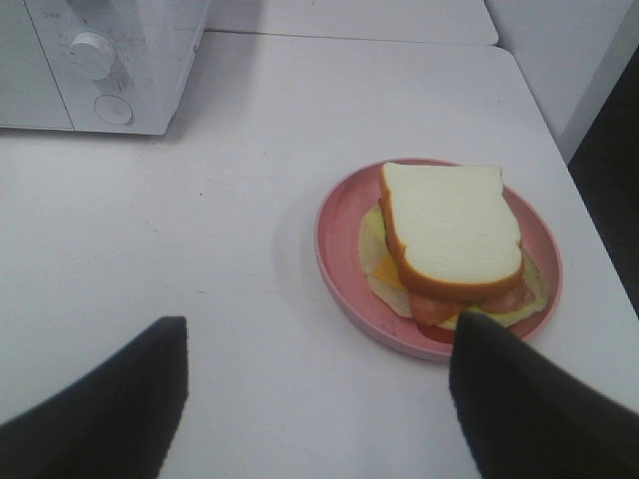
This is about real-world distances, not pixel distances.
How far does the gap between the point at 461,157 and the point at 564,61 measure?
157mm

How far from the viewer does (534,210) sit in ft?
1.491

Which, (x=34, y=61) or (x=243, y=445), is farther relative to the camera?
(x=34, y=61)

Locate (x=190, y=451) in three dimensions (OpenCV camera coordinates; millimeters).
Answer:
(-87, 154, 337)

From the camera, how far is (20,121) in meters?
0.503

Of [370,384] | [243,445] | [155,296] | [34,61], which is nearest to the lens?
[243,445]

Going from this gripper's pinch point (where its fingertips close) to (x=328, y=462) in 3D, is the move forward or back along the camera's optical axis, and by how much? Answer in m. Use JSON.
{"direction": "forward", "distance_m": 0.216}

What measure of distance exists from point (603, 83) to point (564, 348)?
0.275 metres

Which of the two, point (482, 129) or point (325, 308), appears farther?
point (482, 129)

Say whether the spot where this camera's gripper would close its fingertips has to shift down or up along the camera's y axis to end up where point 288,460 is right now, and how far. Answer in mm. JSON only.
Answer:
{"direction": "down", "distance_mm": 129}

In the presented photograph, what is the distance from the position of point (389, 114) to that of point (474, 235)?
0.235m

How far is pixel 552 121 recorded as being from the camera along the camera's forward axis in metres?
0.575

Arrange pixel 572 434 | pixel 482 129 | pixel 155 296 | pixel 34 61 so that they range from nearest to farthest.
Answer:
pixel 572 434
pixel 155 296
pixel 34 61
pixel 482 129

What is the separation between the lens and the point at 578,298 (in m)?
0.431

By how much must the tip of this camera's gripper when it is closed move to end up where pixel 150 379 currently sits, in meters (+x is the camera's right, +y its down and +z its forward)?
(-0.032, -0.002, -0.026)

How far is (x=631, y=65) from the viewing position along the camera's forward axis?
19.83 inches

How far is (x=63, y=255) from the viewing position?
0.434 m

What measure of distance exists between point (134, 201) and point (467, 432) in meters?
0.426

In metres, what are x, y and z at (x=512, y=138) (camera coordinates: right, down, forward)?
(0.217, -0.094, 0.567)

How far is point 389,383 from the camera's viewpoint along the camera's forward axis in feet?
1.228

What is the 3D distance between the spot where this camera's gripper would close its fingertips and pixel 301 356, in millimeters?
274

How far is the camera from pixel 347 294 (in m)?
0.409

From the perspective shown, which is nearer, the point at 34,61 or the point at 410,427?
the point at 410,427

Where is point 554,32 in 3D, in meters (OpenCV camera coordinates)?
(0.268, -0.216, 0.577)

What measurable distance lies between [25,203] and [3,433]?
462 mm

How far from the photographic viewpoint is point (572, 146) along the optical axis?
22.21 inches

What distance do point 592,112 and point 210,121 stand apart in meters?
0.409
